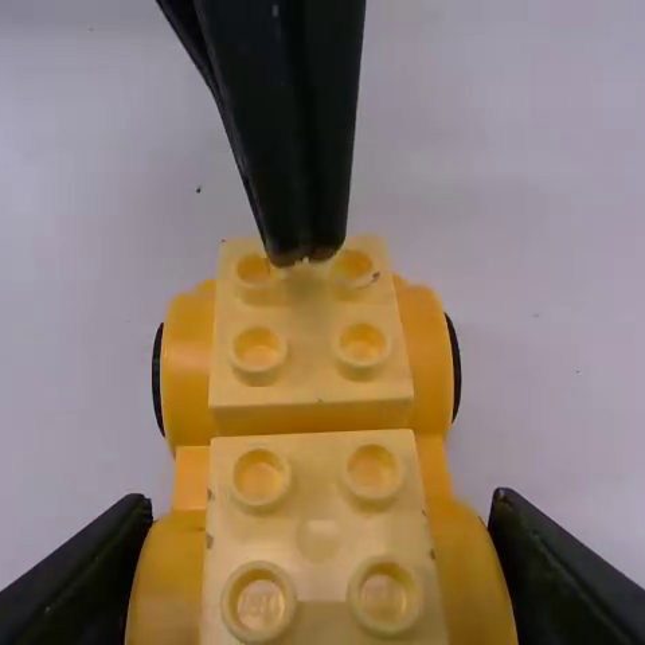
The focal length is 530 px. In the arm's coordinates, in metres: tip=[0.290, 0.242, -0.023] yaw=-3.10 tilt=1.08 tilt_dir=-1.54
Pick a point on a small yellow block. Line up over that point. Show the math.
Small yellow block: at (320, 556)
Spot straight below the gripper: (318, 521)
Gap right in the picture ≈ 0.000 m
Gap up in the picture ≈ -0.011 m
Picture right, in the arm's axes = (cos(yaw), sin(yaw)) = (cos(-3.10), sin(-3.10)) = (-0.999, -0.042)
Picture up, in the arm's axes = (-sin(yaw), cos(yaw)) = (0.042, -0.999)
Move = gap right × picture right + gap up × picture up = 0.000 × (-0.999, -0.042) + (-0.011) × (0.042, -0.999) = (0.000, 0.011) m
Target = tip + move = (0.290, 0.242) + (0.000, 0.011) = (0.290, 0.253) m
Length of the move = √(0.000² + 0.011²) = 0.011 m
Lined up before the move (within 0.02 m)? 0.011 < 0.02, so yes
